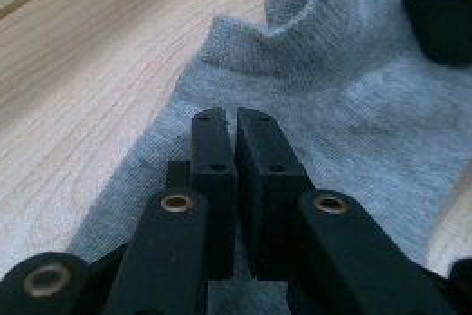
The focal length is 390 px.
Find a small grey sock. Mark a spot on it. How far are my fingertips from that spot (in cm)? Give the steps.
Where the fingertips would meet: pixel (225, 145), depth ≈ 11.4 cm
Small grey sock: pixel (387, 114), depth ≈ 10.0 cm
Forward = object depth − fingertip depth = 10.0 − 11.4 = -1.4 cm
Right of the fingertips ≈ 4.0 cm
Down from the fingertips ≈ -0.9 cm
Distance = √(forward² + right² + down²) = √((-1.4)² + 4.0² + (-0.9)²) = 4.3 cm
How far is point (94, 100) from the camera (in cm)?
13.0
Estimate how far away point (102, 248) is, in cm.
9.3
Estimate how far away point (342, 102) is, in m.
0.102
